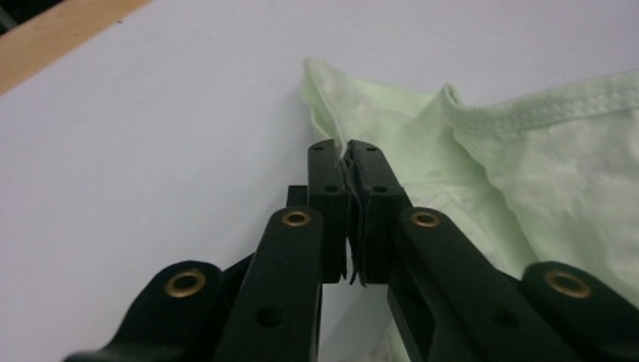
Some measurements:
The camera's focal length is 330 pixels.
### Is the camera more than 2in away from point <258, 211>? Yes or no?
yes

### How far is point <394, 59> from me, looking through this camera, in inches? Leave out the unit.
7.0

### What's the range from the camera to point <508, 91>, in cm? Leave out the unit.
16.2

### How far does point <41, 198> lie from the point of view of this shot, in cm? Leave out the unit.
15.2

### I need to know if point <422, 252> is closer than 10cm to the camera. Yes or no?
yes

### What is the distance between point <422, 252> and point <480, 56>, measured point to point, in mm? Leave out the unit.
150

